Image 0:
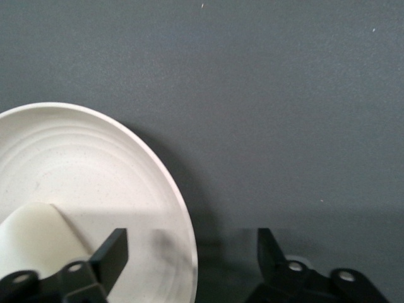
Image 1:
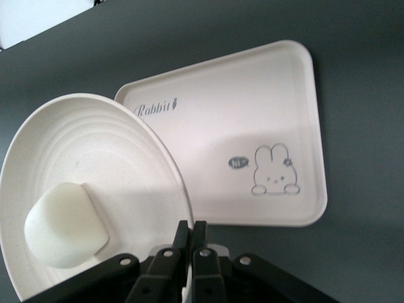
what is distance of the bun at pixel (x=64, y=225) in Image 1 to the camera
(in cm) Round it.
Approx. 17 cm.
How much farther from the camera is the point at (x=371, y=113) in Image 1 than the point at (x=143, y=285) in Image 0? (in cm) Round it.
9 cm.
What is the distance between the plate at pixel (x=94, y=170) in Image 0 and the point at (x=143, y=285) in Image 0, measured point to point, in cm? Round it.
Approx. 9 cm.
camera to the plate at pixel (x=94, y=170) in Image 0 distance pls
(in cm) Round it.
Approx. 17 cm.
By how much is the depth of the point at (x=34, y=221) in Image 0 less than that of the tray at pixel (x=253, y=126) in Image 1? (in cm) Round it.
15 cm.
